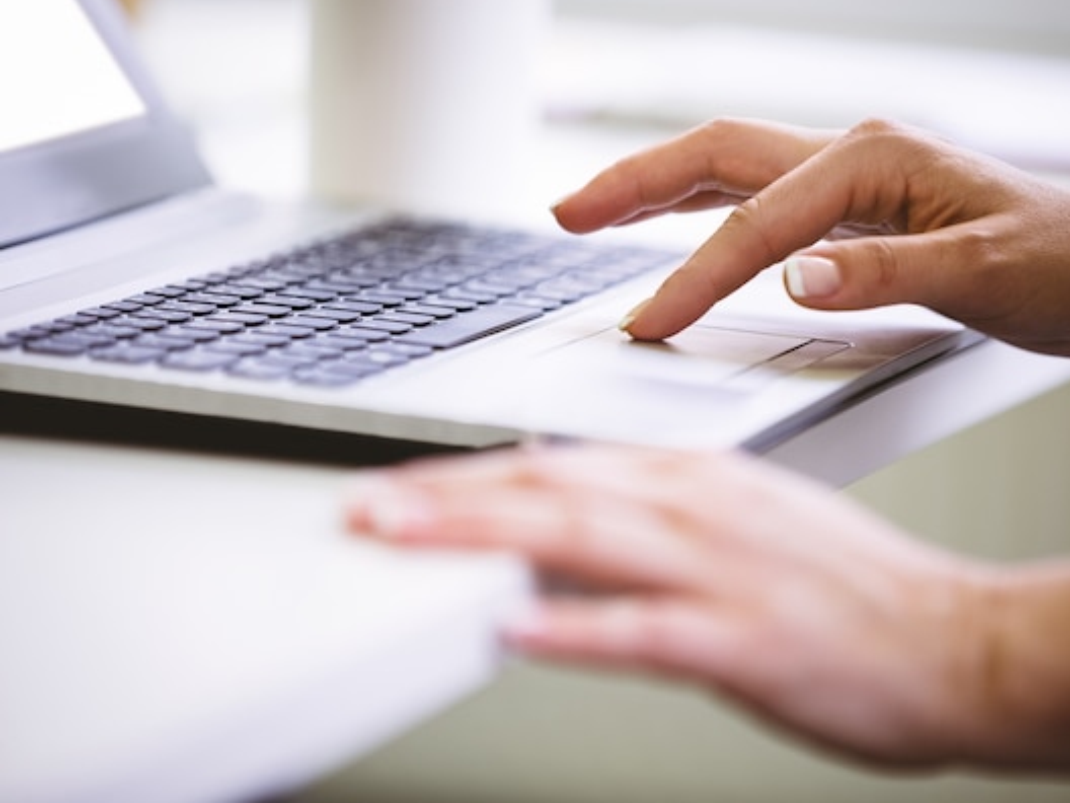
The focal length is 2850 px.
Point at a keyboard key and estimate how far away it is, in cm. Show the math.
Pixel: (199, 359)
Edges: (161, 361), (240, 357)
Apparent size = sqrt((240 - 161)^2 + (361 - 357)^2) = 79 px
Real size: about 1.8 cm
Distance from the camera = focal length * real size / apparent size = 2850 * 1.8 / 79 = 64.9 cm
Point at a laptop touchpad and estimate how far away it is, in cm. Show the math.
Pixel: (677, 355)
Edges: (548, 359), (805, 341)
Apparent size = sqrt((805 - 548)^2 + (359 - 341)^2) = 258 px
Real size: about 6.4 cm
Distance from the camera = focal length * real size / apparent size = 2850 * 6.4 / 258 = 70.7 cm
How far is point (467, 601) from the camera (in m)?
0.539
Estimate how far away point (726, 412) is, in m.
0.655
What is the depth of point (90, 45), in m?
0.891
